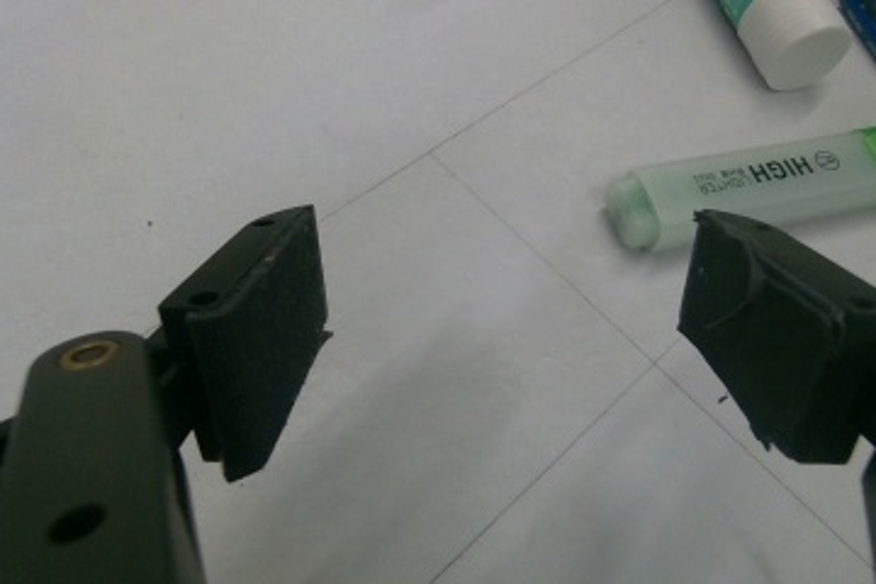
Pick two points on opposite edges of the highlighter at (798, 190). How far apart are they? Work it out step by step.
Actual size: about 2.3 cm
Edge pixels: (790, 145), (803, 219)
Size in pixels = sqrt((803 - 790)^2 + (219 - 145)^2) = 75 px
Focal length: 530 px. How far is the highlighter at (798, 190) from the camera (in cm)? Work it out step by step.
Depth = focal length * actual size / size in pixels = 530 * 2.3 / 75 = 16.3 cm
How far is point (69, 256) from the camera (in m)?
0.148
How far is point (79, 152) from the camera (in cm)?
16.5
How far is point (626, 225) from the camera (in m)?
0.147
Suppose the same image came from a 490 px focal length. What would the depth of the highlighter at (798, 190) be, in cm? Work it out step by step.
Depth = focal length * actual size / size in pixels = 490 * 2.3 / 75 = 15.0 cm
